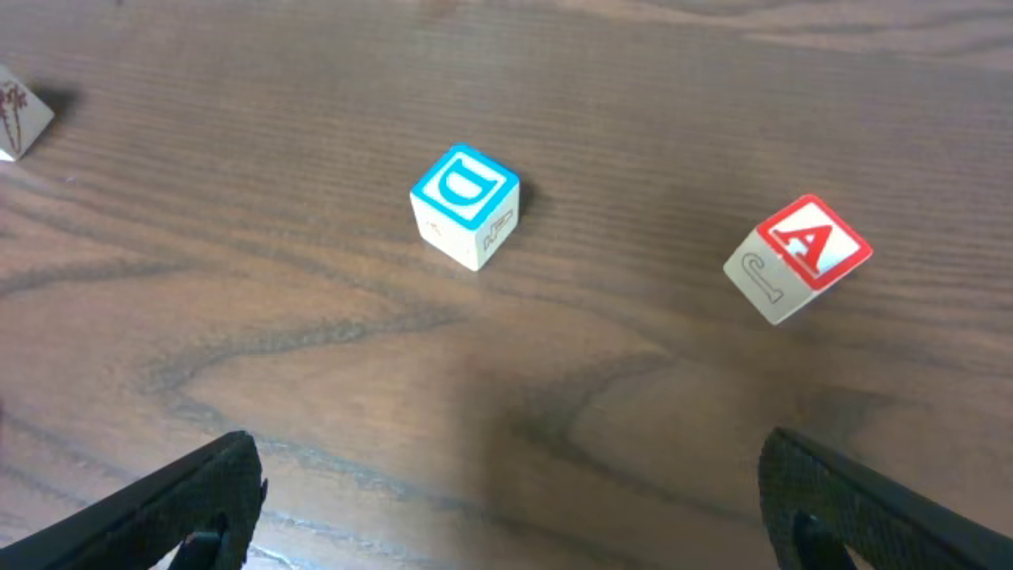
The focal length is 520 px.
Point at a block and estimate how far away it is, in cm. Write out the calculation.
Location: (803, 247)
Opposite edges: (767, 219), (822, 292)
Size in pixels = √((822 - 767)² + (292 - 219)²) = 91 px
Physical size ≈ 3.0 cm
Depth = focal length × physical size / size in pixels = 520 × 3.0 / 91 = 17.1 cm
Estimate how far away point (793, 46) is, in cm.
25.2
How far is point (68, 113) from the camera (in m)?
0.24
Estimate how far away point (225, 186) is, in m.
0.22
